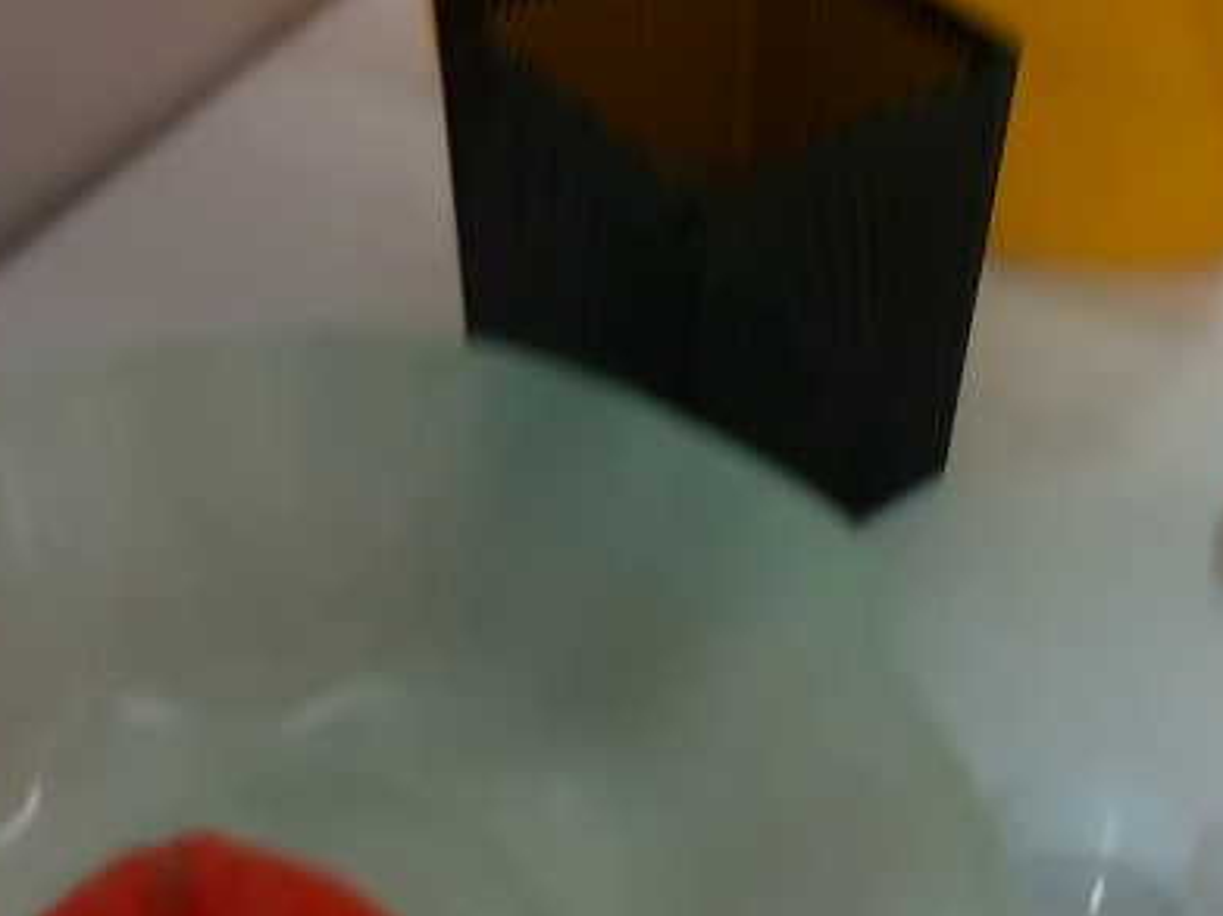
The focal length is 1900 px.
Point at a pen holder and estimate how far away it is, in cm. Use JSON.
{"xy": [730, 186], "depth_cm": 29.0}
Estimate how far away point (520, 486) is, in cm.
33.4
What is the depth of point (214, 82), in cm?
47.4
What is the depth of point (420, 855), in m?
0.328
